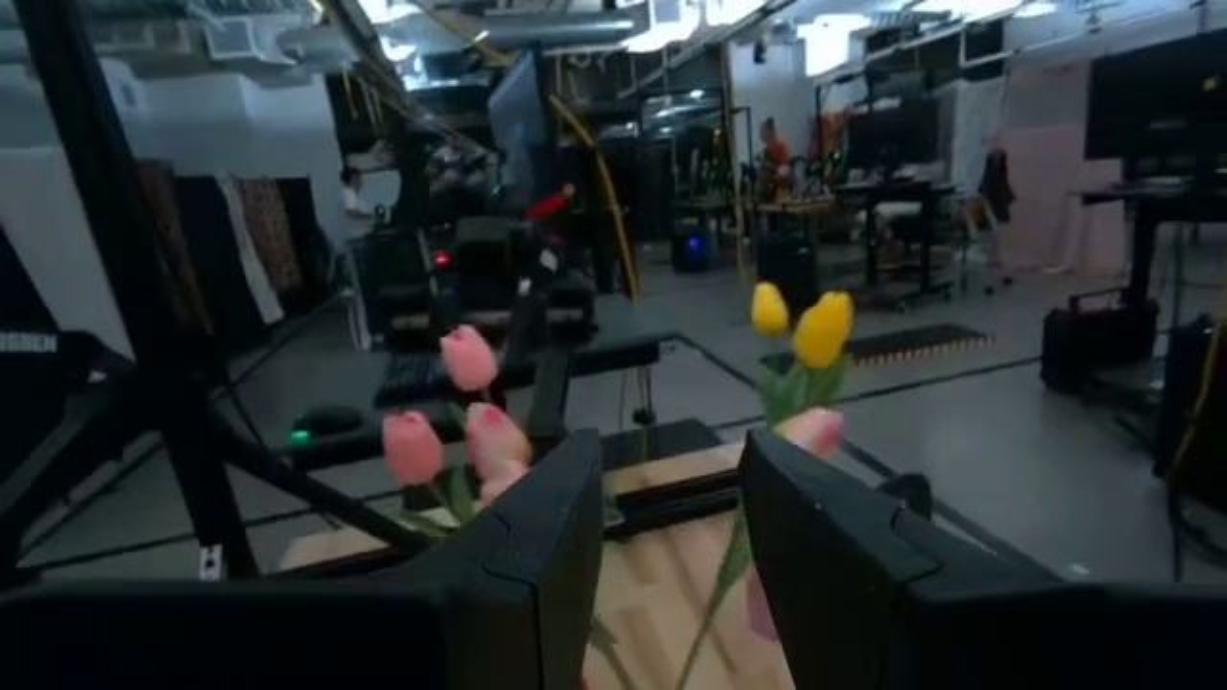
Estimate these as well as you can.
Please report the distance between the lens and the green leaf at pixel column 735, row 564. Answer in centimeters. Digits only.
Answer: 37.7
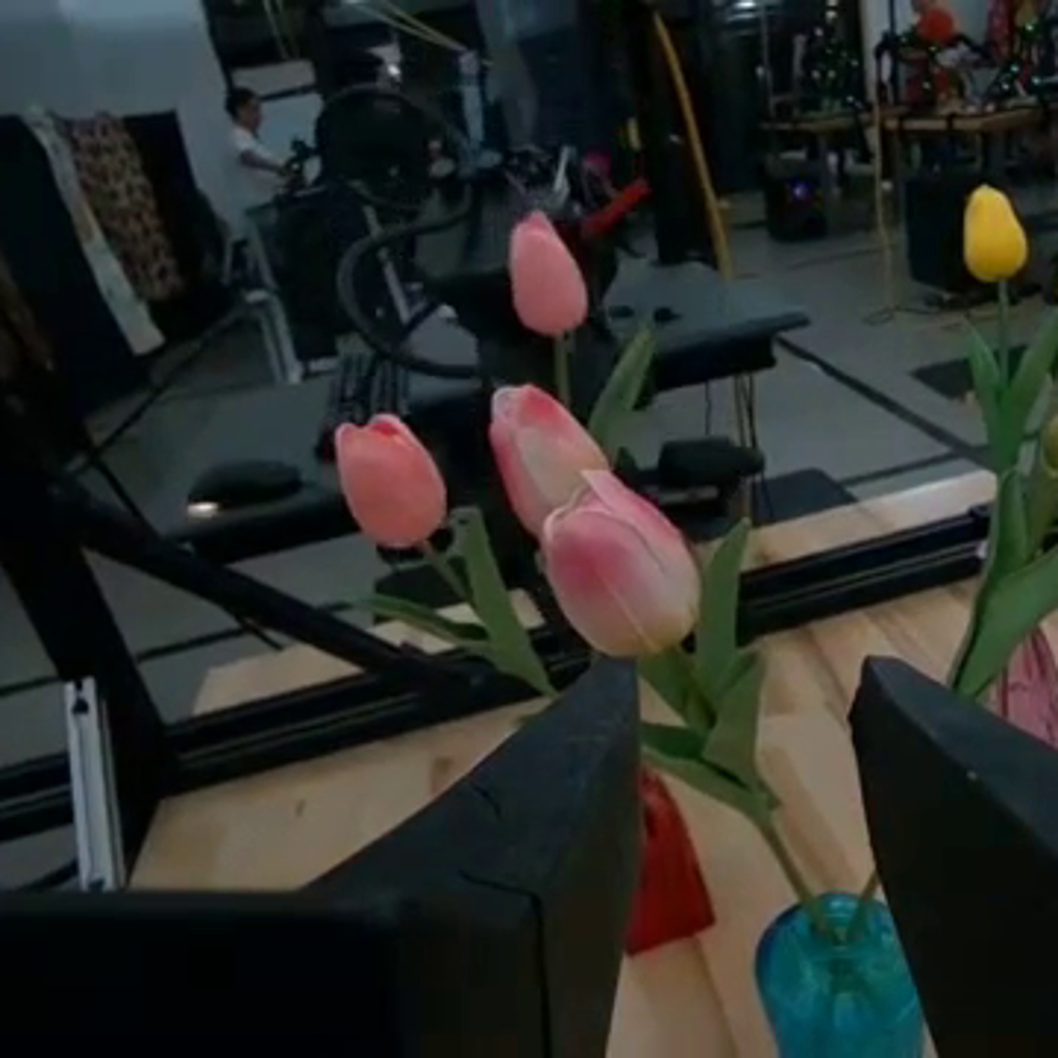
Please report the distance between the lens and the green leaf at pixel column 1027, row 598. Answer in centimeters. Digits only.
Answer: 31.0
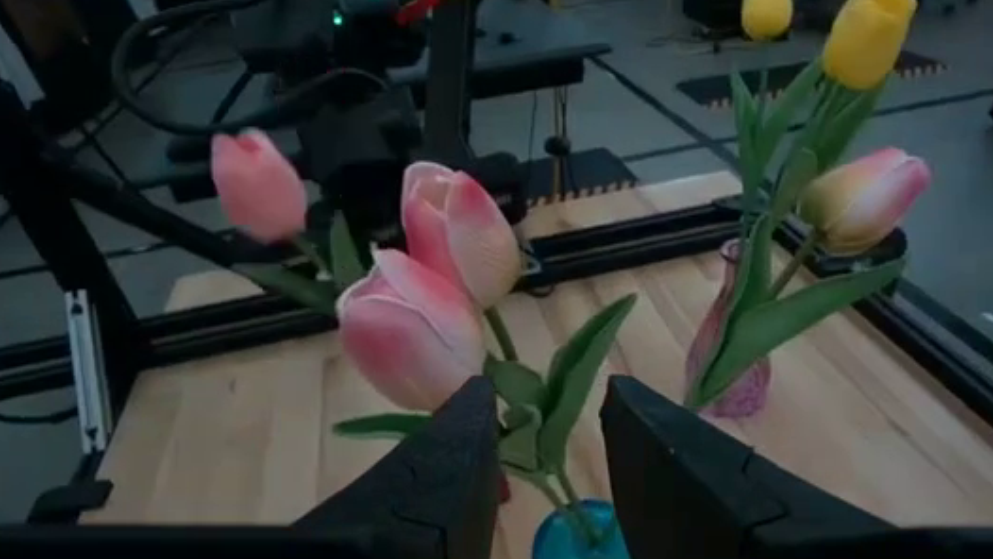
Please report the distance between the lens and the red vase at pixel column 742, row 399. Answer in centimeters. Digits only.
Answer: 50.2
